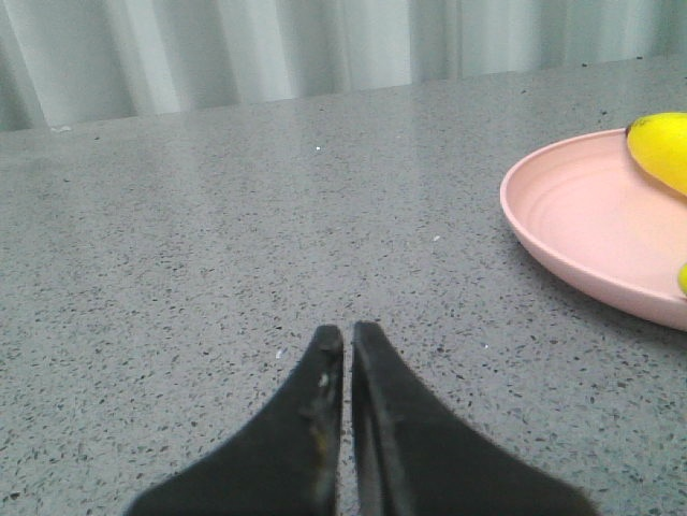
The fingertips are six centimetres off the work surface.
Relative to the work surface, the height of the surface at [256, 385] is zero centimetres.
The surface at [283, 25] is eight centimetres above the work surface.
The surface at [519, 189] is two centimetres above the work surface.
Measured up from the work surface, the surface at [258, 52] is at five centimetres.
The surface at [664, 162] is three centimetres above the work surface.
